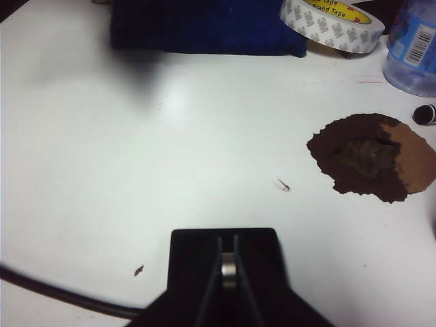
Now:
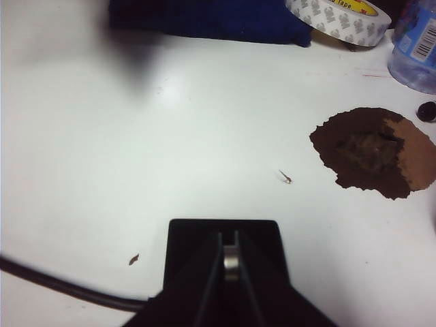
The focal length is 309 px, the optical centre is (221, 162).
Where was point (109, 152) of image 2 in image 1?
[124, 211]
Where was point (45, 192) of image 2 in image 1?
[74, 248]
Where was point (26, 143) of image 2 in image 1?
[57, 206]
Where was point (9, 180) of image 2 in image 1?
[44, 239]
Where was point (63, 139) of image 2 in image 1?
[87, 201]
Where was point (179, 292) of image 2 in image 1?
on the gripper
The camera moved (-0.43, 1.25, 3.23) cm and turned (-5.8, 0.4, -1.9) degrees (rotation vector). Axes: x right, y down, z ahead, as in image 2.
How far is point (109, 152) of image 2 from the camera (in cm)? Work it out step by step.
Same point in image 1: (124, 211)
Lens distortion: small
With the camera's turn undone = (124, 211) rotated by (5.8, -0.4, 1.9) degrees = (122, 176)
Parallax in y = 176 - 152 = 24 px
Pixels from centre = 176 - 162 = 14 px
Depth = (focal length × move down - pixels from centre × move ahead) / parallax = (309 × 1.25 - 14 × 3.23) / 24 = (386.25 - 45.22) / 24 = 341.03 / 24 = 14.2 cm
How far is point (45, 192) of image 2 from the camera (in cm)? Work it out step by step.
Same point in image 1: (74, 248)
Lens distortion: small
With the camera's turn undone = (74, 248) rotated by (5.8, -0.4, 1.9) degrees = (72, 211)
Parallax in x = 72 - 45 = 27 px
Pixels from centre = 72 - 221 = -149 px
Depth = (focal length × move right - pixels from centre × move ahead) / parallax = (309 × (-0.43) - (-149) × 3.23) / 27 = (-132.87 - (-481.27)) / 27 = 348.4 / 27 = 12.9 cm
